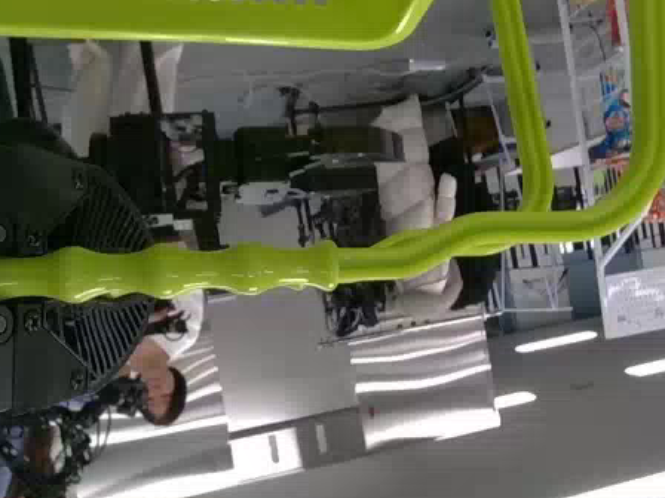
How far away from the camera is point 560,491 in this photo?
138.34 inches

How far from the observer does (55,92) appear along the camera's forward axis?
2.85 meters

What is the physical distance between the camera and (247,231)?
4.72 meters

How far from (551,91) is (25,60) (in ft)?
10.37

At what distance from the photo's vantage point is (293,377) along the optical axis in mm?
4061

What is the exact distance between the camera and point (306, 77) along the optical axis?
3.31 m

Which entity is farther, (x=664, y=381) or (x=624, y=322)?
(x=664, y=381)

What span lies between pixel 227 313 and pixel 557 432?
2742mm

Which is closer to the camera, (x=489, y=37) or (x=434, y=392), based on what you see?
(x=489, y=37)

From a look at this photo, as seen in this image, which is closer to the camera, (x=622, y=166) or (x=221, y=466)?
(x=622, y=166)

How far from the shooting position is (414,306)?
3.65 metres

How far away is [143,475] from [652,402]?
4114 millimetres

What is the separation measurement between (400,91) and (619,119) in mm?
2212

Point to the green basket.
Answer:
(184, 20)

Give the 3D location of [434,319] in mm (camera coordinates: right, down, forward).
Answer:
(704, 492, 4033)

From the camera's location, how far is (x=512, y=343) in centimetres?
830.1

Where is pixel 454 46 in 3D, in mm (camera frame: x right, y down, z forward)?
(663, -1096, 3209)

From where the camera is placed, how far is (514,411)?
522.0cm
